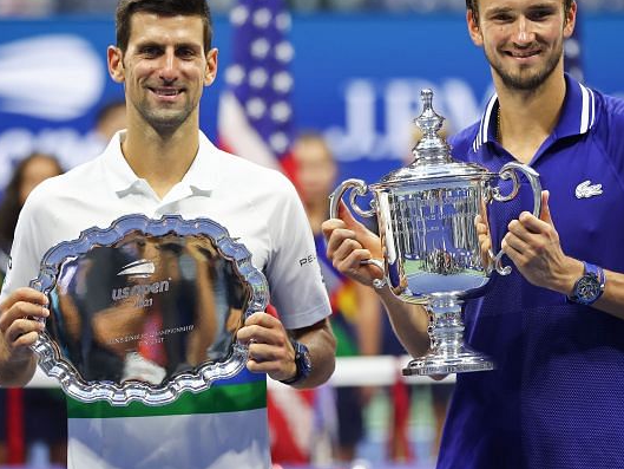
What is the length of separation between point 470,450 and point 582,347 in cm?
35

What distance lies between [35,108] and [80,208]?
12.9 meters

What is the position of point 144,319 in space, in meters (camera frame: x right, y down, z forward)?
(-0.34, 0.17, 5.54)

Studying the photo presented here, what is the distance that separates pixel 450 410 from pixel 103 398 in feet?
2.49

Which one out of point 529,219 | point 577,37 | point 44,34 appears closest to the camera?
point 529,219

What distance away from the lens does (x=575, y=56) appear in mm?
12507

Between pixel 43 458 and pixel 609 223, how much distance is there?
8.52 m

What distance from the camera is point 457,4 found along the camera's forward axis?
22.8 m

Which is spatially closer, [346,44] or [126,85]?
[126,85]

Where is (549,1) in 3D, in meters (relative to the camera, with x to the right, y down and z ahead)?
(0.46, -0.45, 5.32)

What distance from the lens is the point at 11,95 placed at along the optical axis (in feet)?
60.1

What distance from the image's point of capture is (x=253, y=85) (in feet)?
49.1

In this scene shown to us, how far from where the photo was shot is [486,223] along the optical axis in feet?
17.9

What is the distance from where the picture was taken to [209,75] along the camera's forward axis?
5727 mm

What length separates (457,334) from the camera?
5.45 metres

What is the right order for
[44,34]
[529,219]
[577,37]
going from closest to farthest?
[529,219]
[577,37]
[44,34]

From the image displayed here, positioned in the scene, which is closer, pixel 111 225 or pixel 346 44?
pixel 111 225

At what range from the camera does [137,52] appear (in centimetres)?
550

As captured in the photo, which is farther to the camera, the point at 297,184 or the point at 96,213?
the point at 297,184

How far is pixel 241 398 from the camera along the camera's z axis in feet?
17.9

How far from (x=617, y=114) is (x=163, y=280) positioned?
977mm

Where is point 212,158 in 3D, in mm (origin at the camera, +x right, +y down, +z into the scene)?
(-205, -156, 5686)

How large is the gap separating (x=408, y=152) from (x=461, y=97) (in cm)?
88
